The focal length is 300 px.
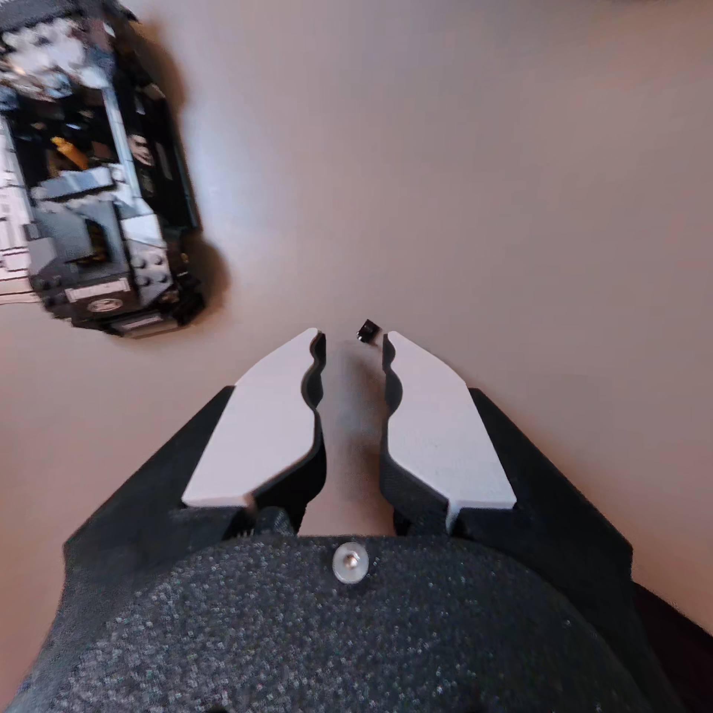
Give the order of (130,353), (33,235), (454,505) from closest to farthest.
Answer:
1. (454,505)
2. (33,235)
3. (130,353)

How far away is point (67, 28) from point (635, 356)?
30.9cm

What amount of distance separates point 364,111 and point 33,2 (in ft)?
0.485

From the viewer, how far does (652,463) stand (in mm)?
161

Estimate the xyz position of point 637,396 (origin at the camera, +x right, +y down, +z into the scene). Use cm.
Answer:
(14.9, 2.1, 15.9)

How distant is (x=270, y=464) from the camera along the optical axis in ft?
0.225

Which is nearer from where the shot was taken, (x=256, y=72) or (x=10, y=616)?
(x=256, y=72)

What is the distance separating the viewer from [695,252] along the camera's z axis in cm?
15.0

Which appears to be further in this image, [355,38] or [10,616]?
[10,616]

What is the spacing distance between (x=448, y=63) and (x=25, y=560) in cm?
37.0

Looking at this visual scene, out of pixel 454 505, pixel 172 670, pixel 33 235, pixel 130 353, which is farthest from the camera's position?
pixel 130 353

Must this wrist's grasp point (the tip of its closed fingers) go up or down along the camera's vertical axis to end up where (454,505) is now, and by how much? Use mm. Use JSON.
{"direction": "down", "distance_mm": 41}

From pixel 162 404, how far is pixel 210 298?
0.221 feet

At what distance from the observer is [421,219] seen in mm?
156

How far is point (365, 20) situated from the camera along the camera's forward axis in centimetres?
14.7

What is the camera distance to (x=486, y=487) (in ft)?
0.213

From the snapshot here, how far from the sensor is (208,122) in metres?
0.156

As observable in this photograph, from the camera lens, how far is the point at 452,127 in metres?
0.150

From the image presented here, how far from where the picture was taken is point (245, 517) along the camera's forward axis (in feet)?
0.203

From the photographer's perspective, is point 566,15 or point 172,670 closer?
point 172,670

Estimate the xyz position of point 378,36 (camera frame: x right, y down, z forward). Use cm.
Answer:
(1.1, -15.8, 14.8)

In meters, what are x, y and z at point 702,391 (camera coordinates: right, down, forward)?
(0.181, 0.018, 0.157)

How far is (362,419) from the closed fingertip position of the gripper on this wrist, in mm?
51

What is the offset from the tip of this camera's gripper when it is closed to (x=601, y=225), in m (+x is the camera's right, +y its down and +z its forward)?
(0.125, -0.056, 0.008)

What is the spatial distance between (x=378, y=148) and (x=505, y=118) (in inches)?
2.54

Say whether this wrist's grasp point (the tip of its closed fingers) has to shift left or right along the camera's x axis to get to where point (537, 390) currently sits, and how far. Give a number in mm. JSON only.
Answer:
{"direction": "right", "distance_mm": 99}
